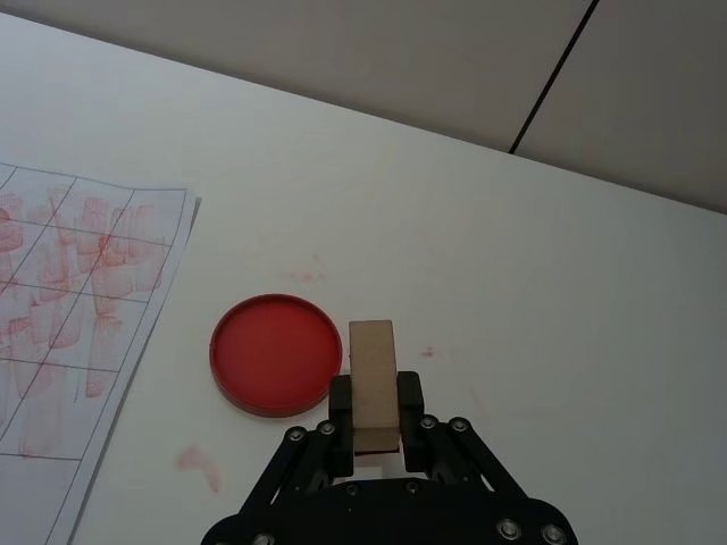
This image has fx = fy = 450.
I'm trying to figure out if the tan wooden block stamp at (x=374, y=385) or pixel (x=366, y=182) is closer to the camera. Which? the tan wooden block stamp at (x=374, y=385)
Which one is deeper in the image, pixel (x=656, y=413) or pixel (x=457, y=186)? pixel (x=457, y=186)
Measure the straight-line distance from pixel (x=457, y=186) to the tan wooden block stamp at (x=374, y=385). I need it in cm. 20.9 cm
